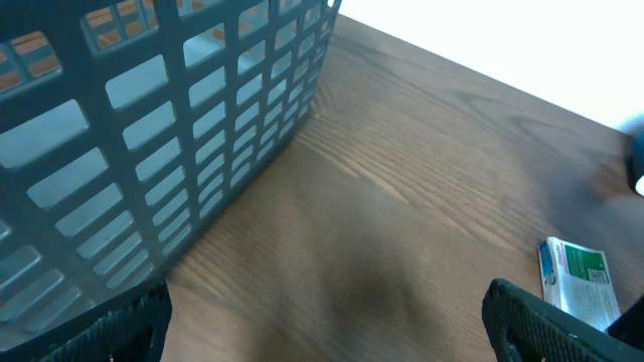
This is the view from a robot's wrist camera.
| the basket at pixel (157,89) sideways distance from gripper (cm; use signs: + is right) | -7 |
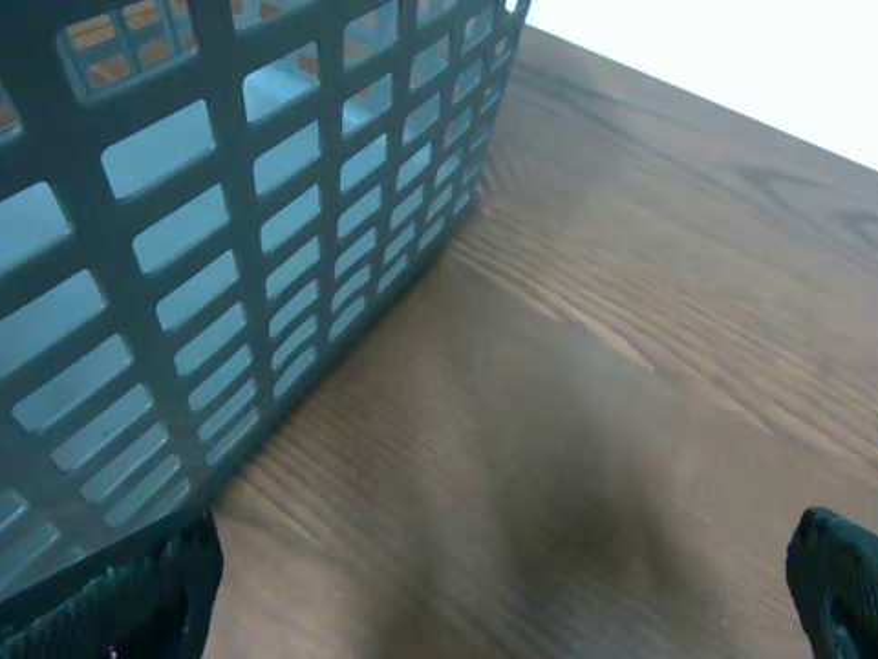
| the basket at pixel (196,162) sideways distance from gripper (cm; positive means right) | -7 |
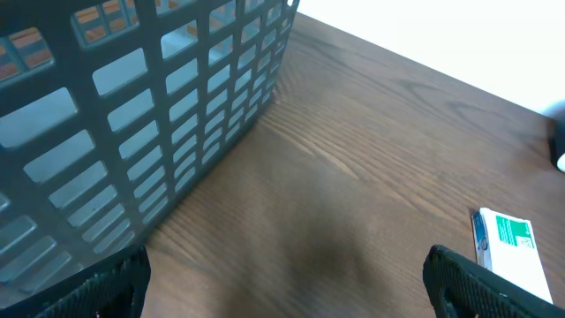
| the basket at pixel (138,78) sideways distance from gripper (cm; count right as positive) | -7 |
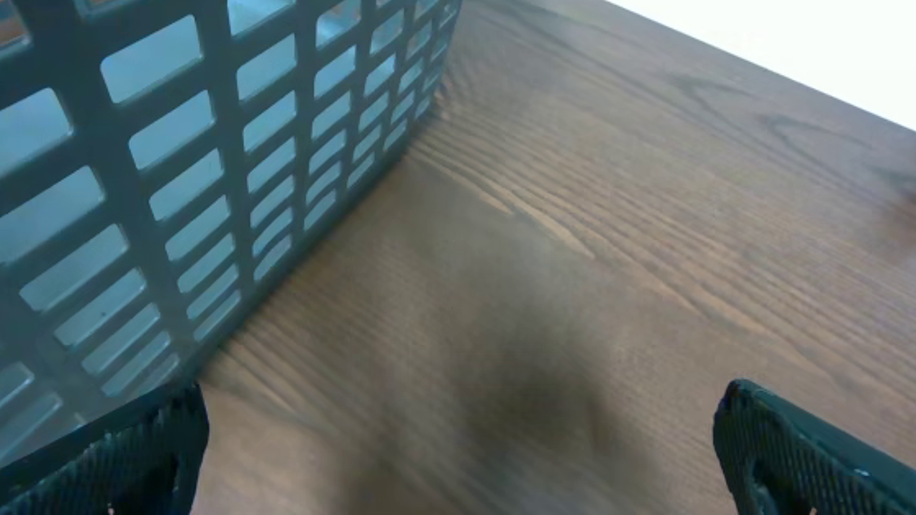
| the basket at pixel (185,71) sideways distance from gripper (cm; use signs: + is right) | -7 |
